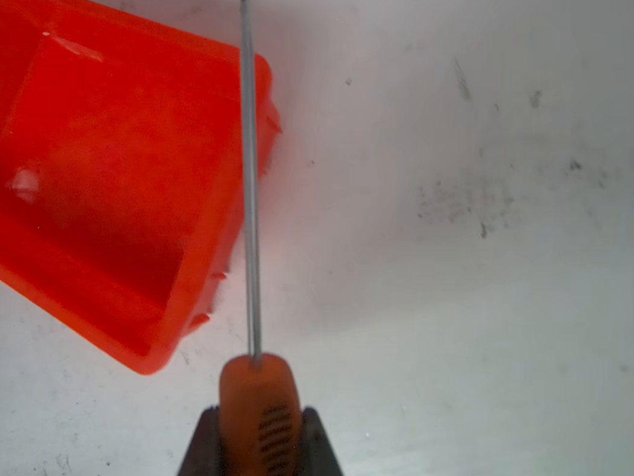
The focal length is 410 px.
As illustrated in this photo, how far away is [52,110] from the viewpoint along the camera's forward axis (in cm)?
23.0

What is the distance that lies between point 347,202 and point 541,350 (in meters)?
0.10

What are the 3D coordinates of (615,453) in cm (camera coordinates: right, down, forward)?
(12.0, 8.1, 19.7)

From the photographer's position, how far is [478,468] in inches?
7.97

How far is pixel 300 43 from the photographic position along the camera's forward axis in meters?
0.22

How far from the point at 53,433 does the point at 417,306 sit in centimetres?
21.5

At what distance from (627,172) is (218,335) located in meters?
0.20

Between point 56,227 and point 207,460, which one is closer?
point 207,460

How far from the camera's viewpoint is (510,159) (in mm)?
205

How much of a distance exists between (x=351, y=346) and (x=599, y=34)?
0.18 meters

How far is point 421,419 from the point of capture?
8.10 inches

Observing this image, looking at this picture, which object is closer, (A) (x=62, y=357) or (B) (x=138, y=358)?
(B) (x=138, y=358)

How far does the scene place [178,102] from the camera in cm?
21.9

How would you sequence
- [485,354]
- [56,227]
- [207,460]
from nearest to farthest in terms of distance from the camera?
[207,460] < [485,354] < [56,227]

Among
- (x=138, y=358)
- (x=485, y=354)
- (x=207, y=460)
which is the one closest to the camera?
(x=207, y=460)

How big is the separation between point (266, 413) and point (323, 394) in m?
0.14

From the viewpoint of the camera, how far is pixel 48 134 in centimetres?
22.9

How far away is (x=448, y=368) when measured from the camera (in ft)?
0.67

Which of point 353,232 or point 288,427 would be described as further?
point 353,232

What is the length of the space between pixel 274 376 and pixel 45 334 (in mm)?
216

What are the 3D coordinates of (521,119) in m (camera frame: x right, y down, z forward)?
(0.094, -0.053, 0.205)

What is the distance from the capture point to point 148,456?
22.0 cm

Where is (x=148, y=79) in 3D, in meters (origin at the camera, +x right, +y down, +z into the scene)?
(-0.100, -0.087, 0.221)
